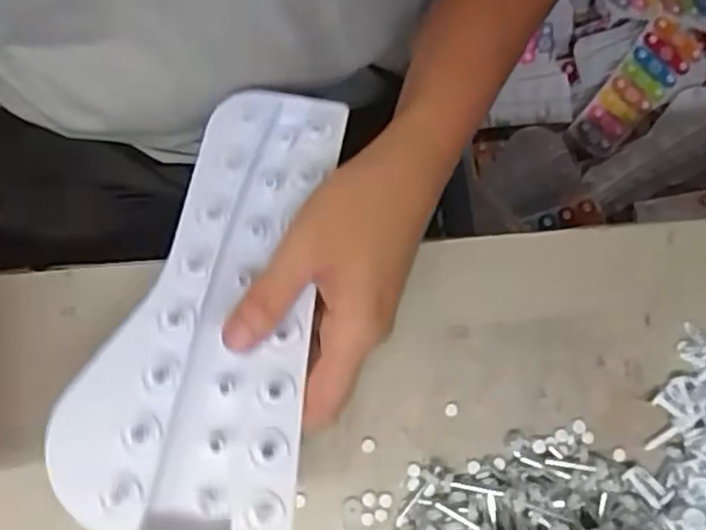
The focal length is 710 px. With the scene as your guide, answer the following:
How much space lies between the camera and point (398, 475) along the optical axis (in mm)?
396

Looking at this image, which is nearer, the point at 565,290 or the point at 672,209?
the point at 565,290

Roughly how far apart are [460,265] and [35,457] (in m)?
0.26

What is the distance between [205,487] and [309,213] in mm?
143

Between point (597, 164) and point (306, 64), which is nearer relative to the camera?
point (306, 64)

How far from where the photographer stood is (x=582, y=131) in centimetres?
102.3

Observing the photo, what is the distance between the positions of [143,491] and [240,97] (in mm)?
201

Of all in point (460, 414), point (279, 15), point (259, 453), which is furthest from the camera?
point (460, 414)

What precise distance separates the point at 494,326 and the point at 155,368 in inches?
7.78

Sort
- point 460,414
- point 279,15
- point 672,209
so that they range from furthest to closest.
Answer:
1. point 672,209
2. point 460,414
3. point 279,15

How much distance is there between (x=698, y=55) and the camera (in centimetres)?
105.3

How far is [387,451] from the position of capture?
0.40 m

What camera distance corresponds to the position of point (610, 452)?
1.348 ft

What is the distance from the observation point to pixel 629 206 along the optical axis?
1.02 m

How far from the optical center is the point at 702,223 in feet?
1.44

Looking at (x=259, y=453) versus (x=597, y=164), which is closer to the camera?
(x=259, y=453)

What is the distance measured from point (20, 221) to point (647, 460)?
1.459 feet

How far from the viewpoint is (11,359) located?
0.38 metres

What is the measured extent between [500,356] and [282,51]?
0.699ft

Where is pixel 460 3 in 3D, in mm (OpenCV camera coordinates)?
(58, -141, 387)

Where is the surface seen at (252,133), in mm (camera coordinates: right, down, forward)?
(-52, -68, 369)

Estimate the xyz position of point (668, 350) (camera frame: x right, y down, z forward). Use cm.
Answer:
(18.5, 5.0, 42.4)

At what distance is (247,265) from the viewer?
1.206 ft
